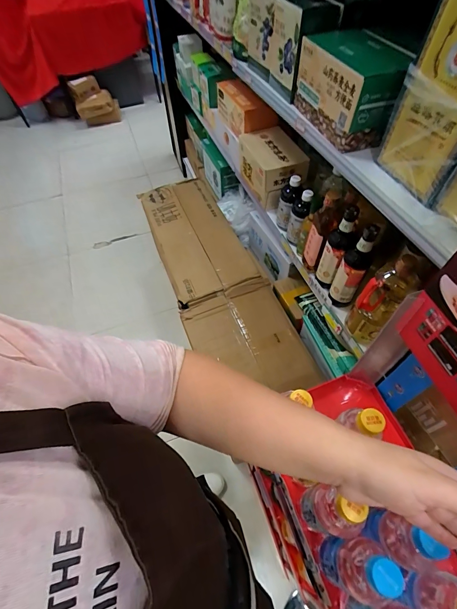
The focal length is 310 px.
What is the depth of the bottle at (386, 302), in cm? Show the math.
Opposite edges: (417, 257), (351, 335)
Real span ~ 22.4 cm
Span in the image = sqrt((417 - 351)**2 + (335 - 257)**2) = 102 px
Depth = focal length * real span / span in the image = 310 * 22.4 / 102 = 68.1 cm
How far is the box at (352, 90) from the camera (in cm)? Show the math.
Opposite edges: (352, 29), (352, 151)
Real span ~ 24.9 cm
Span in the image = 151 - 29 = 122 px
Depth = focal length * real span / span in the image = 310 * 24.9 / 122 = 63.3 cm
